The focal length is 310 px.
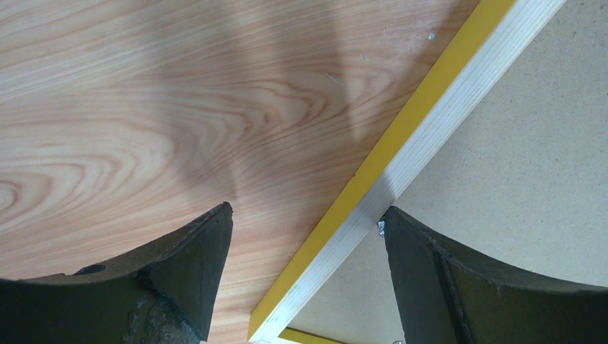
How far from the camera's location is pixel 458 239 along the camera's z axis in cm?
17.9

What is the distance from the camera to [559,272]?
0.652 ft

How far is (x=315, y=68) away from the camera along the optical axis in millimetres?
126

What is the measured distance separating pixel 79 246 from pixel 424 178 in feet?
0.634

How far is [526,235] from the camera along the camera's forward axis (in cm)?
18.0

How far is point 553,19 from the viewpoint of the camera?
0.118 meters

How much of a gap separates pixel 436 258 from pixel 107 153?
14.6 centimetres

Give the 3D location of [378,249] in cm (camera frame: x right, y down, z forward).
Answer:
(3.9, 4.3, 17.8)

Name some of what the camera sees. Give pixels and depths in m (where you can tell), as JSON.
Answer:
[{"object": "small metal clip", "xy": [380, 228]}, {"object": "bare table", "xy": [143, 107], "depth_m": 0.132}]

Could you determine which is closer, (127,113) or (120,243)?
(127,113)

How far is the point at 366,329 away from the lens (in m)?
0.223

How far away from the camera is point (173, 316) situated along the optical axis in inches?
3.35

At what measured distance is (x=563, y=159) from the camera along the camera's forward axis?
15.1 centimetres

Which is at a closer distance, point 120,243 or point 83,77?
point 83,77

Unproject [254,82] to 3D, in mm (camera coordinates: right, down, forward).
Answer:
(-23, -38, 128)

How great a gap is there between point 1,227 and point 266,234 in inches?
5.57

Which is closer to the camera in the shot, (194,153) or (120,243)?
(194,153)

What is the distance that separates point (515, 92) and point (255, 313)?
0.192 meters
